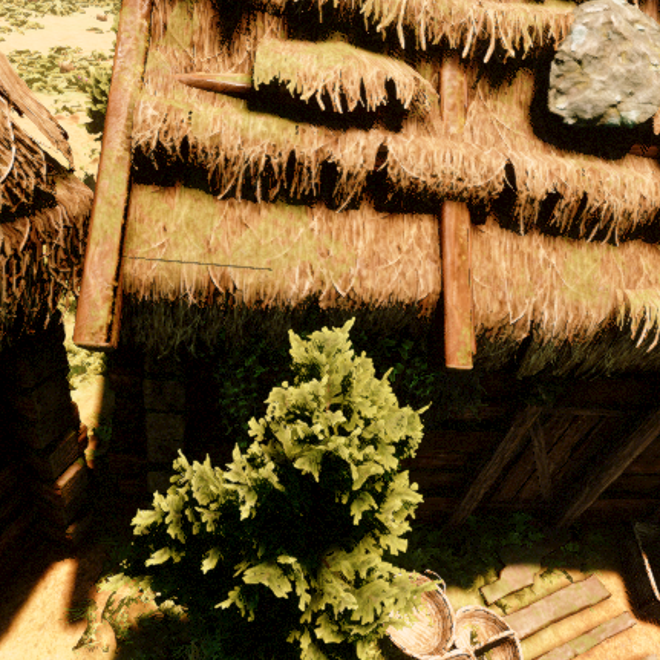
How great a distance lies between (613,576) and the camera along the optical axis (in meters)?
5.90

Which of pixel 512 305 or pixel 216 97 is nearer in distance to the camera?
pixel 216 97

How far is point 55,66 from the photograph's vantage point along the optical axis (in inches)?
478

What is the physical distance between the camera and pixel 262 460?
2.49 meters

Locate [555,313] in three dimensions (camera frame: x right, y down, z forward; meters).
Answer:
(1.49, -0.12, 3.33)

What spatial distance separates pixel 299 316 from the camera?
10.0 feet

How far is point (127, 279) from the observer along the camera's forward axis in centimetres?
273

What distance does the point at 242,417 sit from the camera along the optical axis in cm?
415

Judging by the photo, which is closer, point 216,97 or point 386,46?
point 216,97

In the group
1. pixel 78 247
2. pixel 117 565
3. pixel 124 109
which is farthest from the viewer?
pixel 117 565

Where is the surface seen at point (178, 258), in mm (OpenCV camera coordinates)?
(-878, -421, 2778)

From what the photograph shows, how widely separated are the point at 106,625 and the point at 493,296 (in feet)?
14.3

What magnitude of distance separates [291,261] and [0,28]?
1808cm

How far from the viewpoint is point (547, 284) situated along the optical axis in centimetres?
333

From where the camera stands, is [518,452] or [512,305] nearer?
[512,305]

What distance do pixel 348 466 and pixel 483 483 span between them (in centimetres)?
344

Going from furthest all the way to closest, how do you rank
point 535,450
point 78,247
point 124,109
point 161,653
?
point 535,450 > point 161,653 > point 78,247 > point 124,109

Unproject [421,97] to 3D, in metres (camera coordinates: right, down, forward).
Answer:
(0.62, -1.58, 3.27)

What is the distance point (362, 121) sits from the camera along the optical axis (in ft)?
10.1

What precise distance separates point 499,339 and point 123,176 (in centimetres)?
256

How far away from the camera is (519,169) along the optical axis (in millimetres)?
3162

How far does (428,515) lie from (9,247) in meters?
4.99

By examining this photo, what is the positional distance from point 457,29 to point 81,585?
5613mm
